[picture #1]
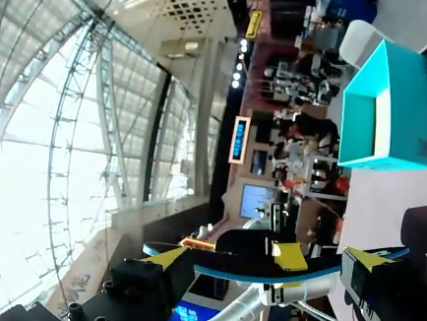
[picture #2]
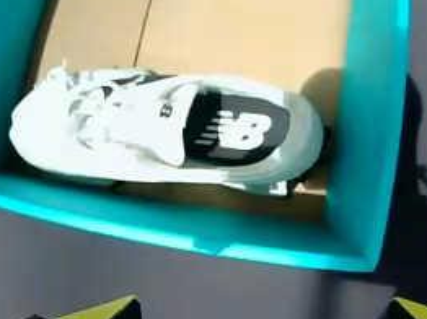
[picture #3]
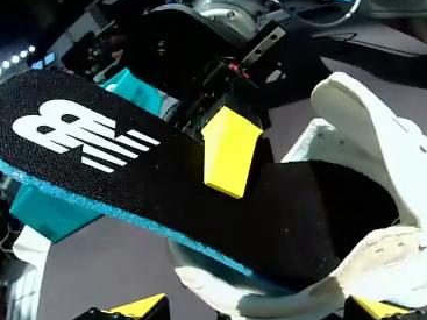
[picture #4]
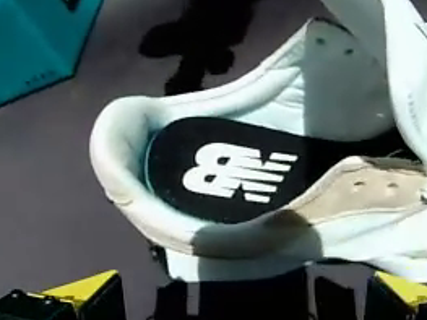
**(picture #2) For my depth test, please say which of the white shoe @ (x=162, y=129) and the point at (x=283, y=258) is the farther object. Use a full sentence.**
For the white shoe @ (x=162, y=129) versus the point at (x=283, y=258), the deeper object is the white shoe @ (x=162, y=129).

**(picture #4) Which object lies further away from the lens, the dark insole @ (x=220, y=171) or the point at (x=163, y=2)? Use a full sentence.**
Out of the dark insole @ (x=220, y=171) and the point at (x=163, y=2), the one further from the camera is the point at (x=163, y=2).

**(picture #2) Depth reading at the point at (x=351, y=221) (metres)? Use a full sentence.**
The distance between the lens and the point at (x=351, y=221) is 0.23 m.

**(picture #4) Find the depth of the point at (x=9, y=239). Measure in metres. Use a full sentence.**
Seen from the camera, the point at (x=9, y=239) lies at a depth of 0.29 m.

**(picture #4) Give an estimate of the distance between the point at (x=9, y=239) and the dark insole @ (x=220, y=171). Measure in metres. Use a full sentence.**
The straight-line distance between the point at (x=9, y=239) and the dark insole @ (x=220, y=171) is 0.25 m.

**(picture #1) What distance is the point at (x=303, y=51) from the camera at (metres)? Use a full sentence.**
Looking through the camera, the point at (x=303, y=51) is about 4.11 m away.

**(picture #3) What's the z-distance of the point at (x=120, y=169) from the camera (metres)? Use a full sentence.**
The distance between the camera and the point at (x=120, y=169) comes out to 0.09 m.

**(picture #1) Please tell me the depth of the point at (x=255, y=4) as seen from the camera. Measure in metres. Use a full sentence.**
The depth of the point at (x=255, y=4) is 4.76 m.

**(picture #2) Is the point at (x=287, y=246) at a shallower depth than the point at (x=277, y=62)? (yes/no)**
Yes

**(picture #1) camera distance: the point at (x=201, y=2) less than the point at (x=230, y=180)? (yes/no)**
Yes

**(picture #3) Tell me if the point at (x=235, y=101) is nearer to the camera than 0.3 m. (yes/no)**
Yes

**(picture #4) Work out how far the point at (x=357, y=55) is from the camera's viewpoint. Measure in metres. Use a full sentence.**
The depth of the point at (x=357, y=55) is 0.14 m.

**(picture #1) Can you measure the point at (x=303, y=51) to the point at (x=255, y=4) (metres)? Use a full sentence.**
The actual distance between the point at (x=303, y=51) and the point at (x=255, y=4) is close to 2.34 m.

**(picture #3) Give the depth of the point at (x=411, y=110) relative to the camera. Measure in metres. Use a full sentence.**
From the lens, the point at (x=411, y=110) is about 0.25 m away.

